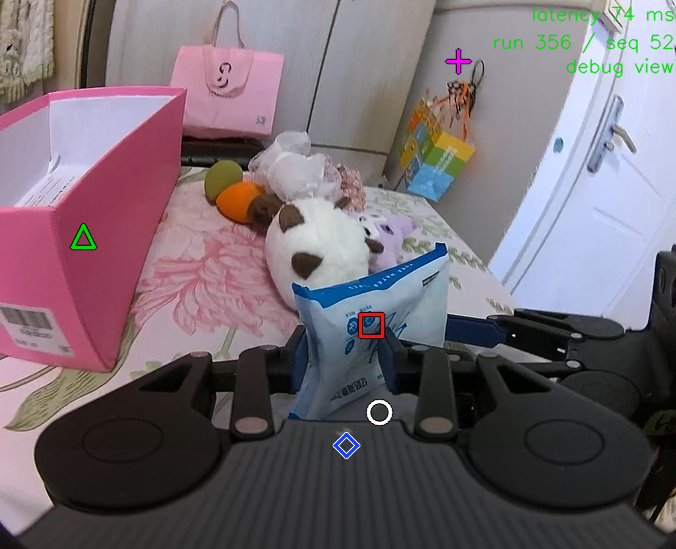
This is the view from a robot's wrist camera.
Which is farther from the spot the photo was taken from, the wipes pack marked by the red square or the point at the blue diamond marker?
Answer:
the wipes pack marked by the red square
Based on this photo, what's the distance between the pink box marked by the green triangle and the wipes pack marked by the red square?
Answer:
approximately 0.137 m
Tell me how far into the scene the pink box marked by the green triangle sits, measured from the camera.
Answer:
approximately 0.103 m
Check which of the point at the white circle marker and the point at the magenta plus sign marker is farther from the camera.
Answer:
the point at the magenta plus sign marker
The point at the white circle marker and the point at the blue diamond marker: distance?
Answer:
approximately 0.134 m
